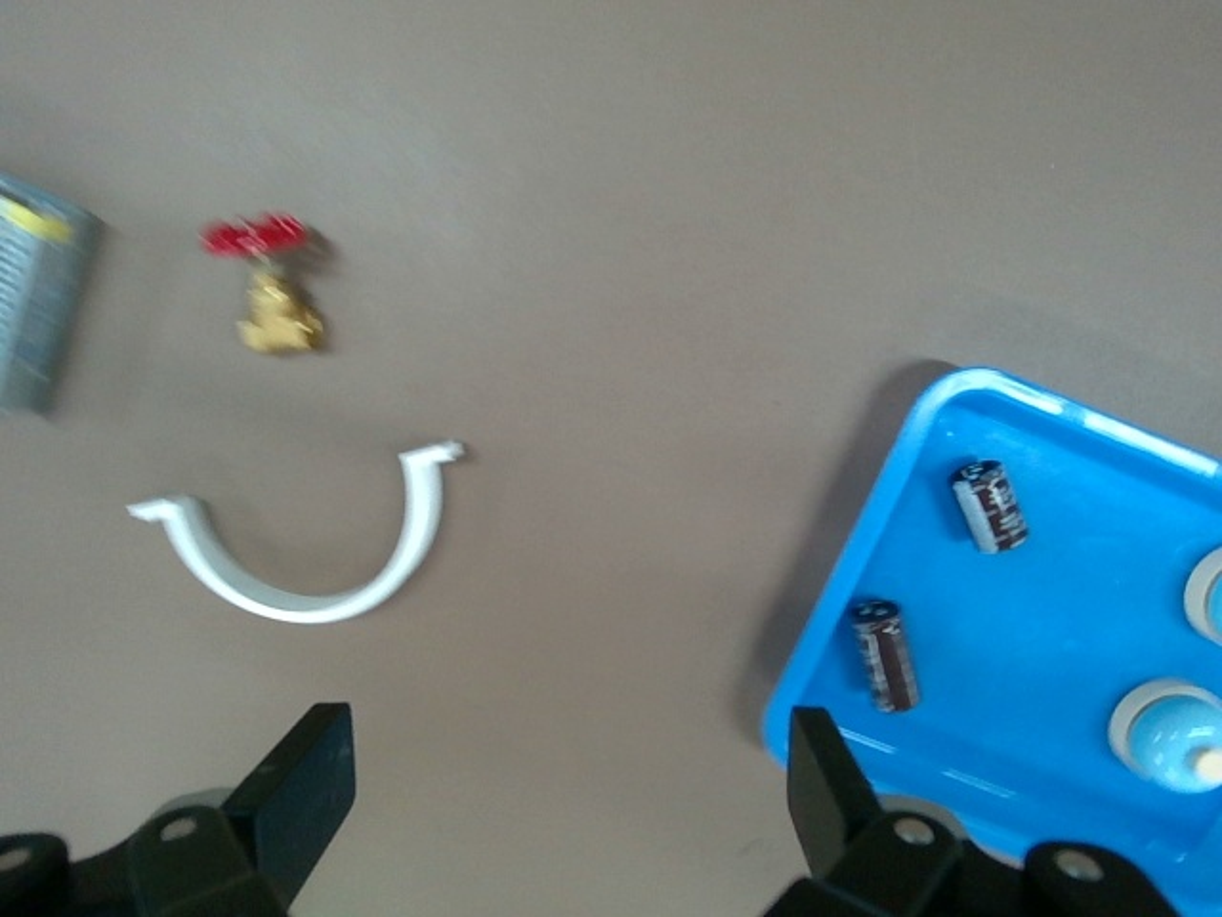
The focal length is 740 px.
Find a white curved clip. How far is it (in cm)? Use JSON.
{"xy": [184, 516], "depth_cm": 44.7}
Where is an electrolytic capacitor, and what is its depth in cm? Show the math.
Location: (875, 619)
Endpoints: (871, 600), (899, 711)
Apparent span = sqrt((899 - 871)**2 + (711 - 600)**2) = 114 px
Physical span ~ 6.8 cm
Depth = focal length * physical span / apparent span = 740 * 6.8 / 114 = 44.1 cm
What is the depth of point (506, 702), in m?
0.481
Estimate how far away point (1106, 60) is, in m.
0.392
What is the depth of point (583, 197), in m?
0.417
